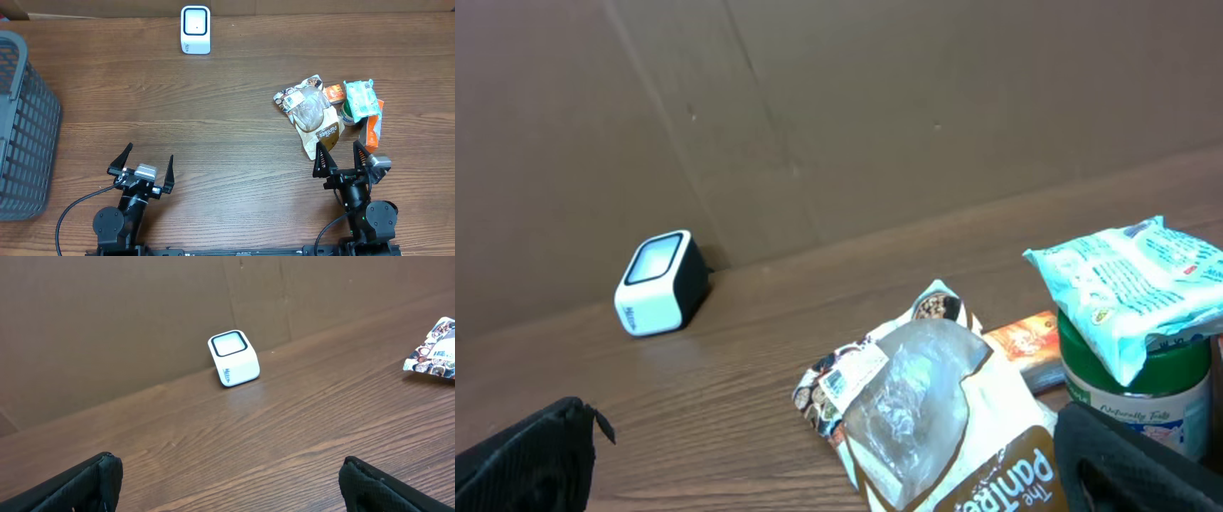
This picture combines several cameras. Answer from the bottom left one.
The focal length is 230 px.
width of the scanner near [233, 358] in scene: 89 millimetres
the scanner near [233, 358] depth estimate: 486 millimetres
